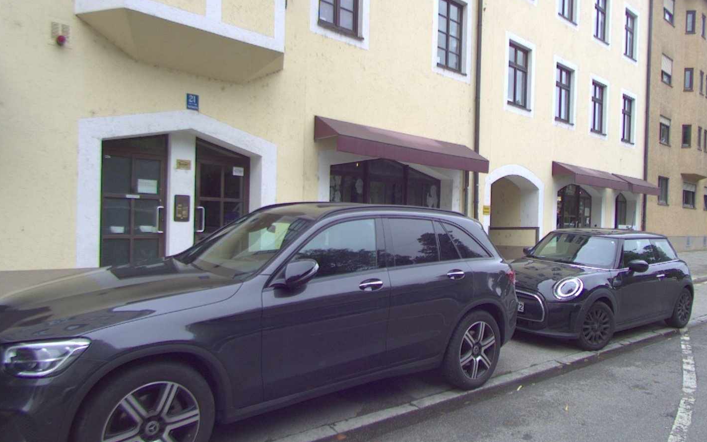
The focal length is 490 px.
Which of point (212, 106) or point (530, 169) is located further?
point (530, 169)

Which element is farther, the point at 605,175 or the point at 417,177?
the point at 605,175

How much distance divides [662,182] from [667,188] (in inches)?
56.1

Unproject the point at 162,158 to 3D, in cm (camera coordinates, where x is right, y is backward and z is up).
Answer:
(-316, -834, 99)

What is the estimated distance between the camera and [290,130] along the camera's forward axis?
9474 mm

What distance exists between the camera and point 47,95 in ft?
22.8

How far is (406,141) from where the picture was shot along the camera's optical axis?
35.2 feet

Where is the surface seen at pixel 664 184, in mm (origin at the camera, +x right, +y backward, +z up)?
(15476, -23957, 1759)

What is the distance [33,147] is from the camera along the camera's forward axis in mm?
6887

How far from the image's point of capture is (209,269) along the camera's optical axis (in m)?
3.57

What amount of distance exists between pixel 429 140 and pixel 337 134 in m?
2.95

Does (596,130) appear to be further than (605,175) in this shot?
Yes

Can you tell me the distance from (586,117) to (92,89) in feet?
51.8

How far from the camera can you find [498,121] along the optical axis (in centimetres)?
1394

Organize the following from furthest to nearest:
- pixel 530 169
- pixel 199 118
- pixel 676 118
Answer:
pixel 676 118 > pixel 530 169 > pixel 199 118

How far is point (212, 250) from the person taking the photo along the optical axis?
4.56 m

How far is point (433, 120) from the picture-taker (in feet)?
39.9

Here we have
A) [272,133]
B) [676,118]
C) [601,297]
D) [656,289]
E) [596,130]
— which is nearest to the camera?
[601,297]

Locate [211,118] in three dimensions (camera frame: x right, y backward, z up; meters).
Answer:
(-2.40, -8.49, 1.68)

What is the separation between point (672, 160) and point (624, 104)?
5.88 m

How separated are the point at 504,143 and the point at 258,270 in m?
12.1

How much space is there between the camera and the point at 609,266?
20.7ft

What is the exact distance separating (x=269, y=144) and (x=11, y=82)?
12.8 ft
